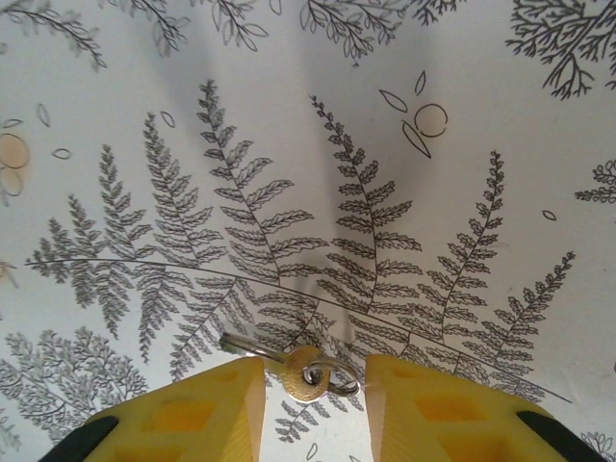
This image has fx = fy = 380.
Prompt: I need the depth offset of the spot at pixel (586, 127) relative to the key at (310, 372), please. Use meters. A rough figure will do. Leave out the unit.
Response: -0.03

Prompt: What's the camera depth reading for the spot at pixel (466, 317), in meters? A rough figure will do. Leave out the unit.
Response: 0.09

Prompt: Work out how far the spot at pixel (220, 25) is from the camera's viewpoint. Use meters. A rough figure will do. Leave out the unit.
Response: 0.09

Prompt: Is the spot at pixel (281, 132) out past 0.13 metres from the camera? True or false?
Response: false

